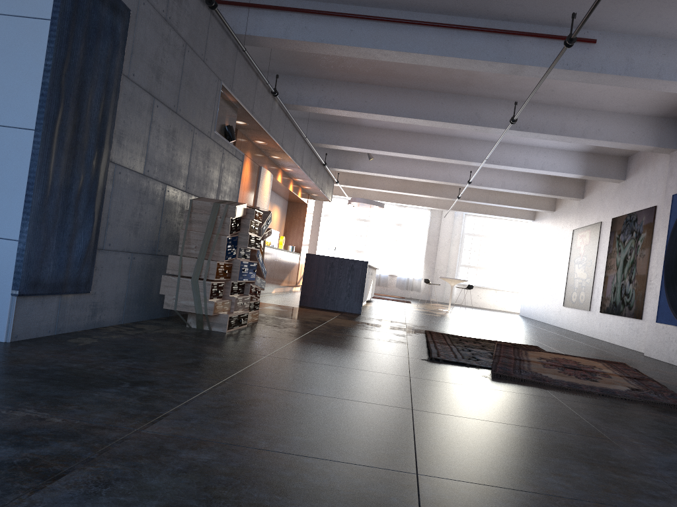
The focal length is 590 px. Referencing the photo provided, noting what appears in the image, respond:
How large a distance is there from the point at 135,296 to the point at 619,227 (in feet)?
34.4

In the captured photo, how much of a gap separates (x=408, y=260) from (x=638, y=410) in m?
19.9

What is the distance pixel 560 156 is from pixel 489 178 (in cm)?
311

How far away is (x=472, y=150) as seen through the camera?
503 inches

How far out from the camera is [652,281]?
10500 millimetres

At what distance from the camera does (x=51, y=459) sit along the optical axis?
1873mm

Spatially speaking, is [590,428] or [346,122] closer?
[590,428]

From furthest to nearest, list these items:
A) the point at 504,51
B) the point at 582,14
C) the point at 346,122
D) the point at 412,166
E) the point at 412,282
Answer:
the point at 412,282
the point at 412,166
the point at 346,122
the point at 504,51
the point at 582,14

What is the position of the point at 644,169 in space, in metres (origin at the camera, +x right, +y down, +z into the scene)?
(5.55, -1.92, 11.58)

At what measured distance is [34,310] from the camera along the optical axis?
389 centimetres

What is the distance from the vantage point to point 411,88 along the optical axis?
9979 millimetres

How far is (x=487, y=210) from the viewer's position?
2129 cm

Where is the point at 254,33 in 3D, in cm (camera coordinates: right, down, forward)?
(-135, -288, 724)

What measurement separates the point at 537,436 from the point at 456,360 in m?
2.49

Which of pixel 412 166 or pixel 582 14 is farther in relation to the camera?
pixel 412 166

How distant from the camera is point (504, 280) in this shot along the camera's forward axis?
79.4 feet

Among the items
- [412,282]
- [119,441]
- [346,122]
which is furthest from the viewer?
[412,282]

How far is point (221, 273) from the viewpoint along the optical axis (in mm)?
5557

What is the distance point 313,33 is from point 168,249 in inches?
128

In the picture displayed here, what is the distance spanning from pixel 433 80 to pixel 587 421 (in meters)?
7.02

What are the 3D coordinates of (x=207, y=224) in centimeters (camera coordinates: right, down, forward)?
(-151, -41, 565)

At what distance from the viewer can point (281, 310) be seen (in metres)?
8.95

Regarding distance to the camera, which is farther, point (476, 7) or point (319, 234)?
point (319, 234)
